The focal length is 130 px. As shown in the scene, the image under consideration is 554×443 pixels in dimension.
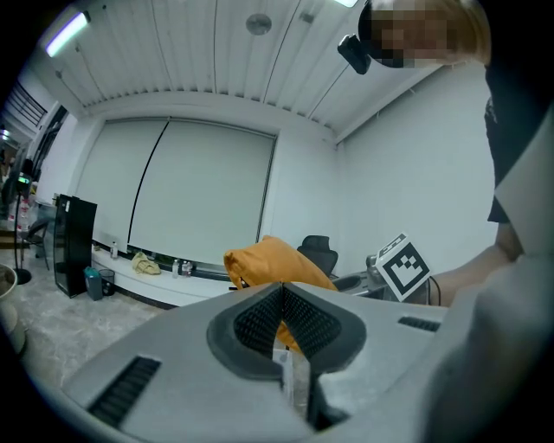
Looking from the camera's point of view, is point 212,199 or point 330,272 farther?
point 212,199

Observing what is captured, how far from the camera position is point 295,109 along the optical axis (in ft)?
5.28

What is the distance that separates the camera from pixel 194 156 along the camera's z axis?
4.763 feet

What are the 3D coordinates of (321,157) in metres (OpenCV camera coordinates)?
(0.630, -0.917, 1.838)

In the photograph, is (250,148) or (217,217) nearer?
(217,217)

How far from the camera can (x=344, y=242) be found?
1593 millimetres

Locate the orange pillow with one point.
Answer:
(269, 260)

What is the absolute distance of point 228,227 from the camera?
151.1 cm

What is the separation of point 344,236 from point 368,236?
35.1 centimetres

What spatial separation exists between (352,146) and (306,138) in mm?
715

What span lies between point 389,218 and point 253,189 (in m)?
1.58

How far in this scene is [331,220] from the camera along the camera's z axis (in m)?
1.73

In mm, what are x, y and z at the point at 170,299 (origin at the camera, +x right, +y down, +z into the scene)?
(-1197, 901, 1044)

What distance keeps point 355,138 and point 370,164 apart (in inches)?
24.22

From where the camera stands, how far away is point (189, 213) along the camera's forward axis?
1378 mm

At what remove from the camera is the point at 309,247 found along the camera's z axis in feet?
4.80

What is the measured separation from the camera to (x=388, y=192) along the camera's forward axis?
1.12m
